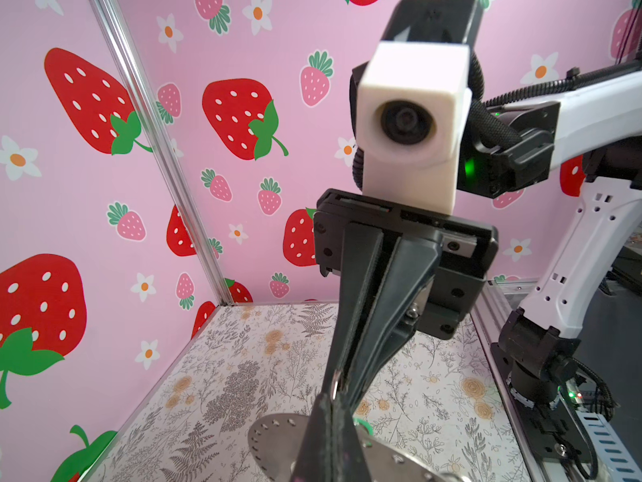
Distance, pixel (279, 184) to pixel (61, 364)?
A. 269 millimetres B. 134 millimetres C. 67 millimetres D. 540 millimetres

D.

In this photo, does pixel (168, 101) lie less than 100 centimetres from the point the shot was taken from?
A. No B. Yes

B.

